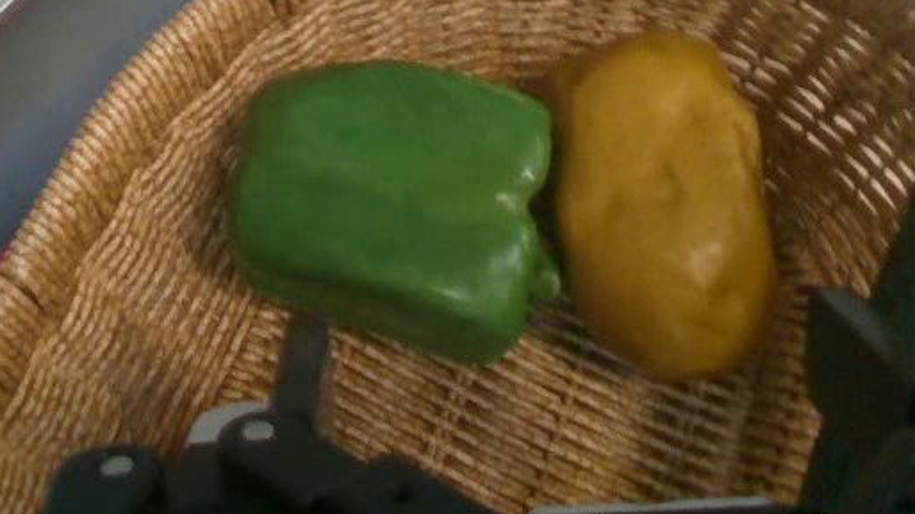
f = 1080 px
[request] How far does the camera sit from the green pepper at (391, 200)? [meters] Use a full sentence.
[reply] In this image, the depth of the green pepper at (391, 200) is roughly 0.254 m.
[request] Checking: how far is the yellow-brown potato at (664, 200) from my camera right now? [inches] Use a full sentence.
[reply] The distance from the camera to the yellow-brown potato at (664, 200) is 10.5 in.
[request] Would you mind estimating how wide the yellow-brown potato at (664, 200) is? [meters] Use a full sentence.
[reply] The yellow-brown potato at (664, 200) has a width of 0.052 m.
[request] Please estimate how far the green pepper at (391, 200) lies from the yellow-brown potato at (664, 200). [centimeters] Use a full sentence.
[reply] As the crow flies, the green pepper at (391, 200) to the yellow-brown potato at (664, 200) is 6.8 cm.
